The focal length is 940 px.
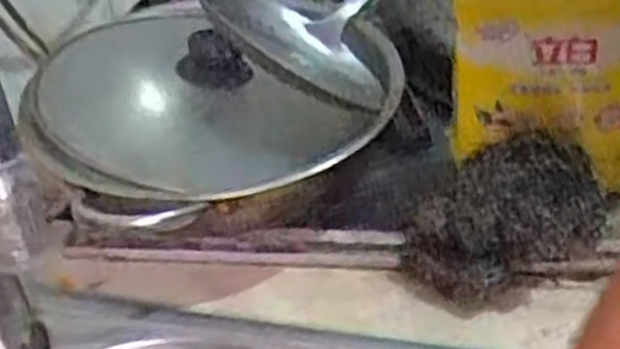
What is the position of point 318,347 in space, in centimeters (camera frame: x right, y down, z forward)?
(0.6, 11.3, 62.8)

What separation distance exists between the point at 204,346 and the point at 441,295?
16.1 cm

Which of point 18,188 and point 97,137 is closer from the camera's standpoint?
point 18,188

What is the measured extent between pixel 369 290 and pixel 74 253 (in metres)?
0.225

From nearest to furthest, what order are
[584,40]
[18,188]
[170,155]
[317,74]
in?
1. [18,188]
2. [584,40]
3. [170,155]
4. [317,74]

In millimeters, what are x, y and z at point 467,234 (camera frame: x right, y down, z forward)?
(107, 41, 638)

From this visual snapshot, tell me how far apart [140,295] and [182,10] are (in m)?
0.295

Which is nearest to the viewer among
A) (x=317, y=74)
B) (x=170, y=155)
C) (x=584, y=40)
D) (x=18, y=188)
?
(x=18, y=188)

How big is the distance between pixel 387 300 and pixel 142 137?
0.210 meters

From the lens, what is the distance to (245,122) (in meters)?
0.706

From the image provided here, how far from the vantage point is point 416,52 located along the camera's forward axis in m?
0.813

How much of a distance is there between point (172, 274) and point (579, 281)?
0.289 meters

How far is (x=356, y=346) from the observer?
2.044 ft

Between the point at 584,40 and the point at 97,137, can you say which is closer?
the point at 584,40

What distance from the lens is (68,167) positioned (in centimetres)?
66.1

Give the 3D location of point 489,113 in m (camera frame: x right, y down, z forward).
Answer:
(0.128, -0.043, 0.663)

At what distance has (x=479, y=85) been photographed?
65.5 centimetres

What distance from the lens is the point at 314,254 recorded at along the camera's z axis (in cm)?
69.2

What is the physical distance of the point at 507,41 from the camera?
2.027ft

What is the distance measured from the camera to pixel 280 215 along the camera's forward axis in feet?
2.409

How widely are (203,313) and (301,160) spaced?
0.125 metres

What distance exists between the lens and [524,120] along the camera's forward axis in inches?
25.75

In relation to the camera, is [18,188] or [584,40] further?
[584,40]
